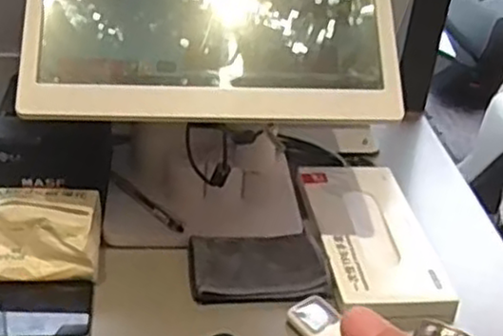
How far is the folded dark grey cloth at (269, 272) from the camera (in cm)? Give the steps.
Opposite edges: (189, 270), (326, 265)
Actual span ≈ 14.4 cm
Apparent span = √((326 − 189)² + (270 − 265)²) = 137 px
Focal length ≈ 700 px
Distance from the camera = focal length × actual span ÷ apparent span = 700 × 14.4 ÷ 137 = 73.6 cm
